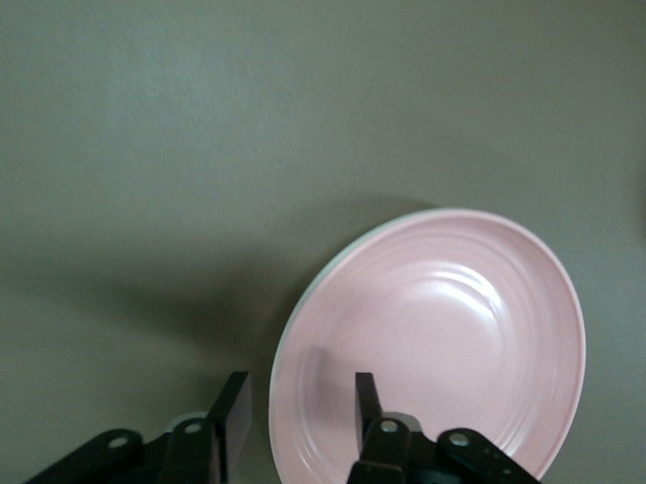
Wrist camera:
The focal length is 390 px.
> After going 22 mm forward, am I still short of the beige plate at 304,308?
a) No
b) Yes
b
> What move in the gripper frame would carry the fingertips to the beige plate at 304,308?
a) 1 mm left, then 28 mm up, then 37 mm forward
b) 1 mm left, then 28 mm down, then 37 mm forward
a
